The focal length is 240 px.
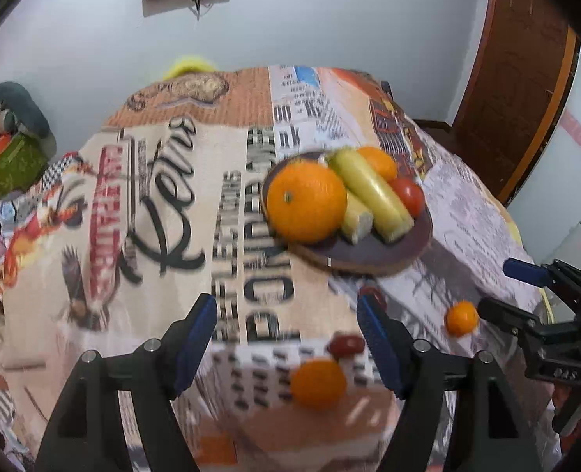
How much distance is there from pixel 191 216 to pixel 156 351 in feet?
0.622

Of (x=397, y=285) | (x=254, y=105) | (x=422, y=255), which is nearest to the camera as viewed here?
(x=397, y=285)

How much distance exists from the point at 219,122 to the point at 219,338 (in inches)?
13.08

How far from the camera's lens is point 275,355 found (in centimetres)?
16.3

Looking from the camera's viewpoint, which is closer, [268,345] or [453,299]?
[268,345]

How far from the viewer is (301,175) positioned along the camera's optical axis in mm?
178

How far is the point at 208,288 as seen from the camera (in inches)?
7.53

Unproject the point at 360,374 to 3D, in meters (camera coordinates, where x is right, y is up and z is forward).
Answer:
(0.053, -0.104, 0.154)

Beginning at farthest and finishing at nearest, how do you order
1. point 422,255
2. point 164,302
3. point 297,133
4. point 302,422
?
point 297,133 > point 422,255 > point 164,302 > point 302,422

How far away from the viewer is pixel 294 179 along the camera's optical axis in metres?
0.178

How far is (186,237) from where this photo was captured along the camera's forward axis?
22.0cm

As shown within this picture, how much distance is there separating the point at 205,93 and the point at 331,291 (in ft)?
1.398

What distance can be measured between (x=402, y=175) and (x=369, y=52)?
1.329 metres

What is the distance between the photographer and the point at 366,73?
0.529m

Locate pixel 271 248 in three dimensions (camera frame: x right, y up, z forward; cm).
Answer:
(-1.7, -1.2, 22.0)

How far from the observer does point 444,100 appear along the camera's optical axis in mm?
1515

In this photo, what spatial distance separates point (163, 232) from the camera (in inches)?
8.69

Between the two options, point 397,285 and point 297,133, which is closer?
point 397,285

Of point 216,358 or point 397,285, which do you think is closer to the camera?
point 216,358

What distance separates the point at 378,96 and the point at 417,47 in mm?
1341

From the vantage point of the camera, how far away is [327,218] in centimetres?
17.9

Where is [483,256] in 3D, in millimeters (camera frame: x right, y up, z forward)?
(245, -26, 230)

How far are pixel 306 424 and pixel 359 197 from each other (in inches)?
7.95
